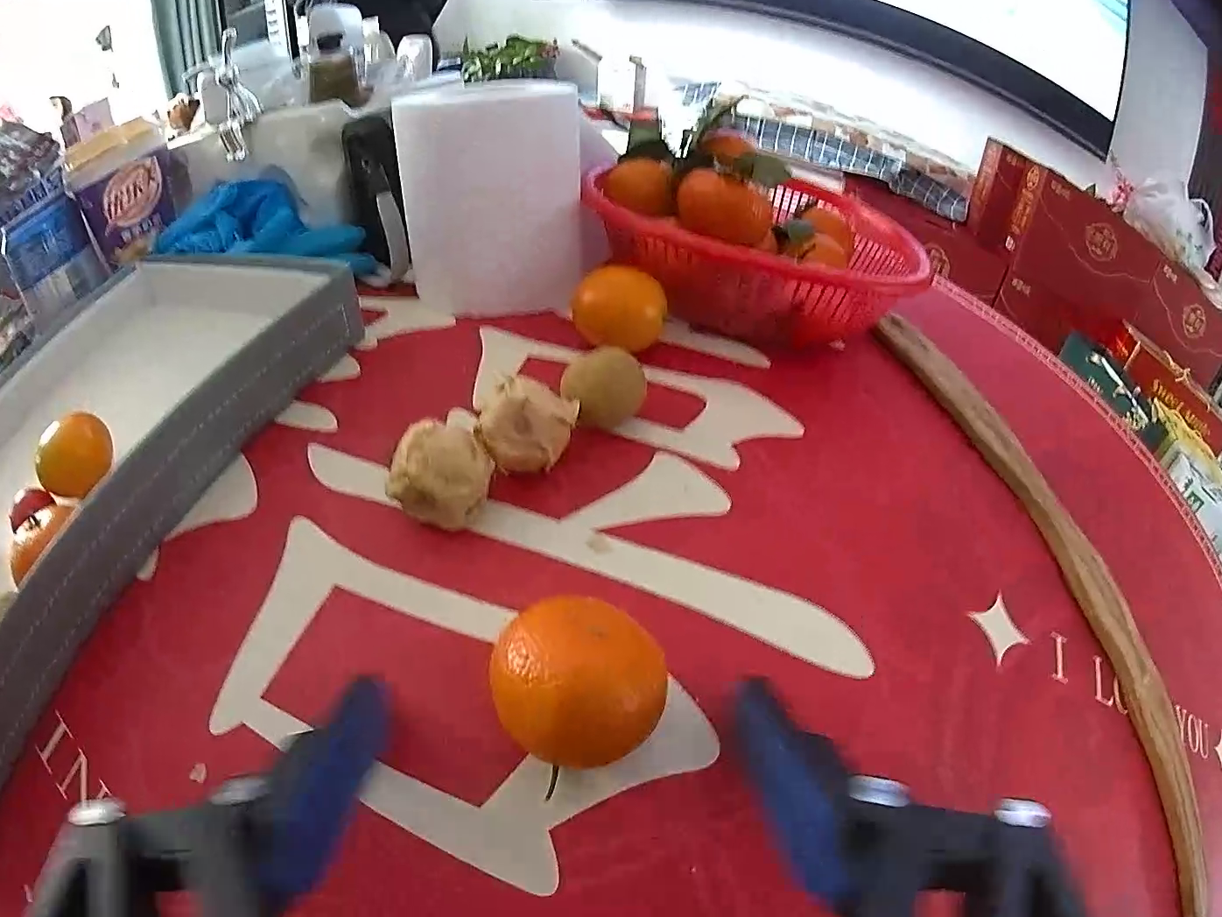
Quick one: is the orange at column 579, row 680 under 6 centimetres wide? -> Yep.
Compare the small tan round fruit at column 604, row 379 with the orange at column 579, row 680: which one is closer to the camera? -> The orange.
